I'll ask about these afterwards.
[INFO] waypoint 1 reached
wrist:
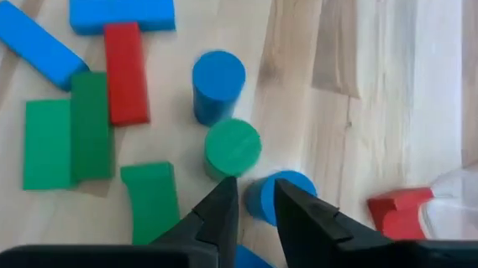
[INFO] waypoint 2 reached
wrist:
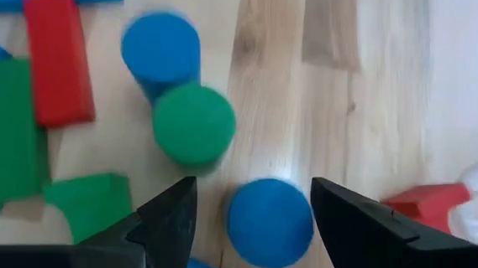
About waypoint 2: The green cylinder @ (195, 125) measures 1.2 inches across.
